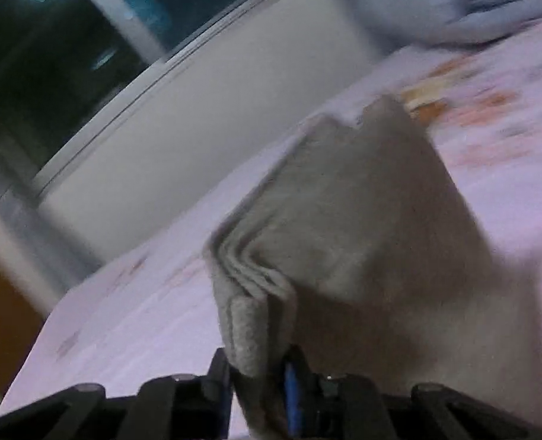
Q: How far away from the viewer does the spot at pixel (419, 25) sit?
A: About 87.3 cm
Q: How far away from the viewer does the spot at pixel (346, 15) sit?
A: About 165.4 cm
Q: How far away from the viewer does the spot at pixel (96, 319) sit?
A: About 101.7 cm
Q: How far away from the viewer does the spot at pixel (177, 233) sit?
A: About 116.4 cm
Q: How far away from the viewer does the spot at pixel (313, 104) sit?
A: About 174.7 cm
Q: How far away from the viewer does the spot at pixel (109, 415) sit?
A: About 7.9 cm
